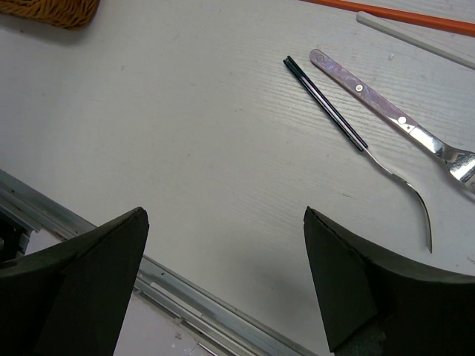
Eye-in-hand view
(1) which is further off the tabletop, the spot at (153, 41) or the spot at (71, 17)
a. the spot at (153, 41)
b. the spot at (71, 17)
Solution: b
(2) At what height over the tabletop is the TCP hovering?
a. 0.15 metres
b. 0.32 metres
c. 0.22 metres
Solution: a
